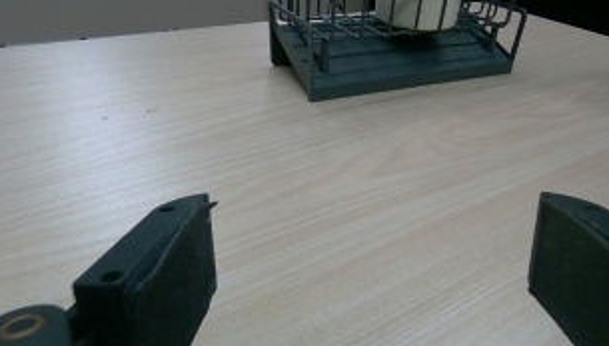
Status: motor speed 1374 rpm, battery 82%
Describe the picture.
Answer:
A robot gripper's two dark fingers are open over a light wooden table, with a dark wire rack holding a pale cup-like object at the back.
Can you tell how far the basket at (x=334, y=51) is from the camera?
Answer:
39.4 centimeters
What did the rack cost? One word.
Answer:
Unknown
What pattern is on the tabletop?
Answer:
Light wood grain
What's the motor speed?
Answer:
The motor speed is 1374 rpm.
